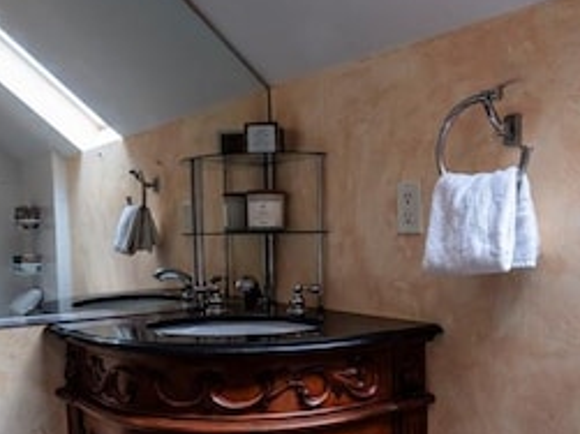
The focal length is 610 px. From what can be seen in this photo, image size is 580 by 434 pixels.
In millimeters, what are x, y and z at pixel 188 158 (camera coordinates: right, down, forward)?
(-300, -167, 1880)

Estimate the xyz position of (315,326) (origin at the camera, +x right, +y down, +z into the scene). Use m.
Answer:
(0.07, 0.27, 1.45)

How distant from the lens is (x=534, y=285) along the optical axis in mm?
1174

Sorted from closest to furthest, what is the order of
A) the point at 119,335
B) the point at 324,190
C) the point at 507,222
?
the point at 507,222 → the point at 119,335 → the point at 324,190

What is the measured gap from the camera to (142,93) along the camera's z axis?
1861 mm

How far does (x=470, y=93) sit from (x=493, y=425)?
2.34 feet

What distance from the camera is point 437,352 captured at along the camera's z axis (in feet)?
4.50

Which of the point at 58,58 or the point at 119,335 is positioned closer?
the point at 119,335

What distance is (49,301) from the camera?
1.65 meters

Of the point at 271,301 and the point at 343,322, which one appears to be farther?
the point at 271,301

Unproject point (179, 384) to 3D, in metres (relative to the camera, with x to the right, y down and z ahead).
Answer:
(-0.22, 0.34, 1.21)

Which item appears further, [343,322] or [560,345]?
[343,322]

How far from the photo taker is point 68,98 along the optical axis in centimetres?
177

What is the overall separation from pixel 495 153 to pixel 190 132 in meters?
0.97

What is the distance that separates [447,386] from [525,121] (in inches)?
23.8

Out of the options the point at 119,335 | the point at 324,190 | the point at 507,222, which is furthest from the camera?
the point at 324,190

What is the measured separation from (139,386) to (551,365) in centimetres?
83

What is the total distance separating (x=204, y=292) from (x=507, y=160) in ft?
3.21

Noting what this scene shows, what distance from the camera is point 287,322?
1.62m

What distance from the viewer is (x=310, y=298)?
1.73 meters

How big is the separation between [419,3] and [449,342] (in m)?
0.75

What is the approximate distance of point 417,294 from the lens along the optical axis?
143cm

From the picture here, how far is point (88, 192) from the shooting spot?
1749 millimetres
